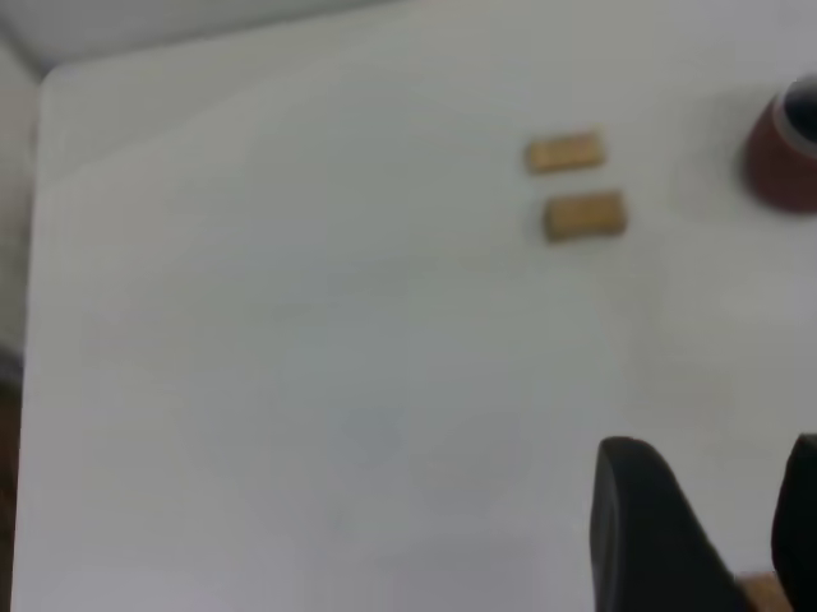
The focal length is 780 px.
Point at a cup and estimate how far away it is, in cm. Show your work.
Position in the image: (781, 147)
Edge pixels: (780, 93), (780, 208)
Span in the image = 208 - 93 = 115 px
Actual span ≈ 9.5 cm
Distance from the camera = focal length × actual span / span in the image = 780 × 9.5 / 115 = 64.4 cm
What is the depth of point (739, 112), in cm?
68.3
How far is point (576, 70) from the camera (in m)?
0.717
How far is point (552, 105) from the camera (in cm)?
70.7
